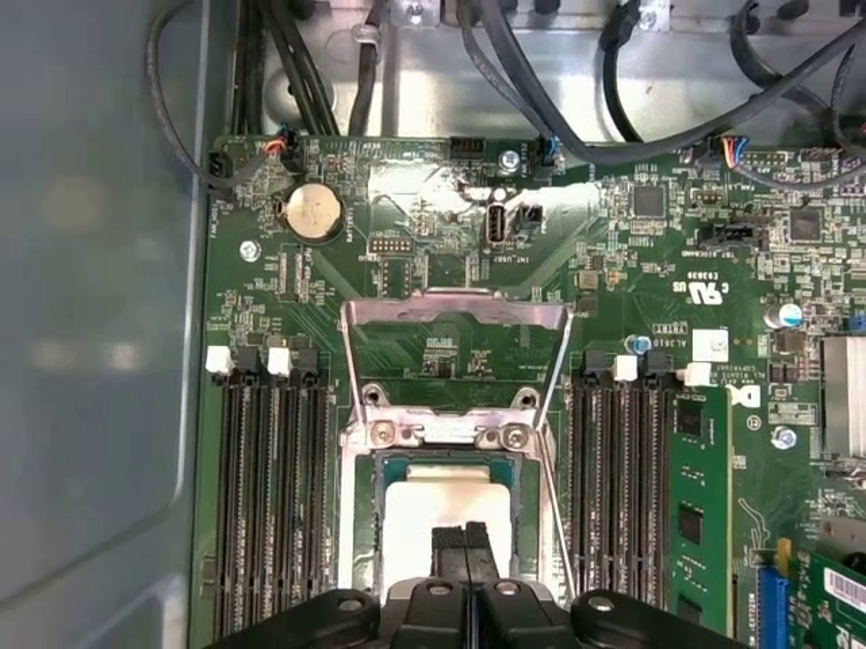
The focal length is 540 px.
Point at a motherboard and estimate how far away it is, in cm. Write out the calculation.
Location: (600, 364)
Edges: (203, 391), (856, 393)
Span in the image = √((856 − 203)² + (393 − 391)²) = 653 px
Real span ≈ 22.6 cm
Depth = focal length × real span ÷ span in the image = 540 × 22.6 ÷ 653 = 18.7 cm
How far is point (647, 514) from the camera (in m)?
0.186
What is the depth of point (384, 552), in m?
0.182
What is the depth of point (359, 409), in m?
0.189
